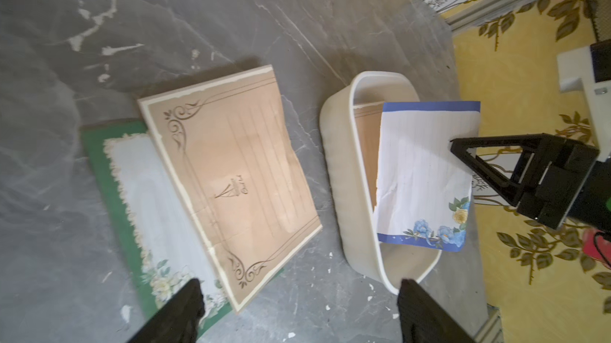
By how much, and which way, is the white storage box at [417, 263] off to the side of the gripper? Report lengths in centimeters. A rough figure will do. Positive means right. +16
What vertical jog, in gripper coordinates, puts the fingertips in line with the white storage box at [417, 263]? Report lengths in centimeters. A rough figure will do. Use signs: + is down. +18
